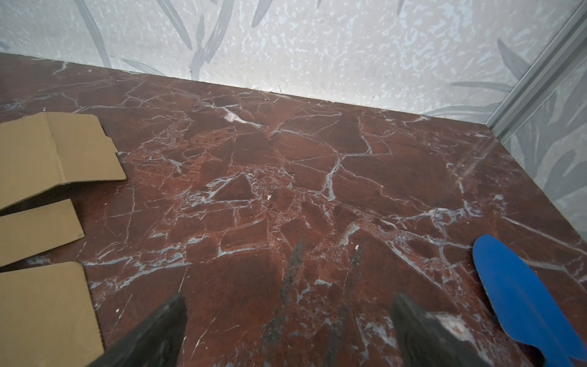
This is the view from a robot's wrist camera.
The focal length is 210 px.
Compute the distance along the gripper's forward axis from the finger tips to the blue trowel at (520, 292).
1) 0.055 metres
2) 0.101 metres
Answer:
1
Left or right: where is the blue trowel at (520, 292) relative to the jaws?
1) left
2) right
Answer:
2
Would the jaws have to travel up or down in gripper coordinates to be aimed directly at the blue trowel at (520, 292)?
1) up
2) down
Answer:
2
